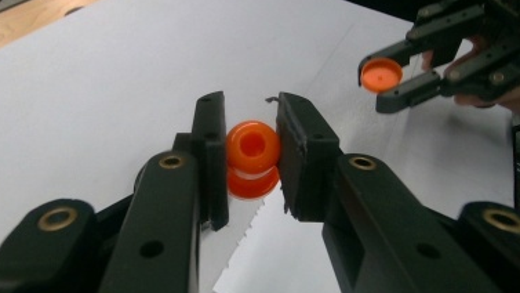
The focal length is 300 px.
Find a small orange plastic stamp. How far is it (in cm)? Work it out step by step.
Pixel: (253, 144)
Edge pixels: (253, 120), (253, 198)
Size in the image = 198 − 120 = 78 px
Actual size ≈ 2.7 cm
Depth = focal length × actual size ÷ size in the image = 300 × 2.7 ÷ 78 = 10.4 cm
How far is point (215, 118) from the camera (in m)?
0.090
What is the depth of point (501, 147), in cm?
29.0
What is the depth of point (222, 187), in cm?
8.2
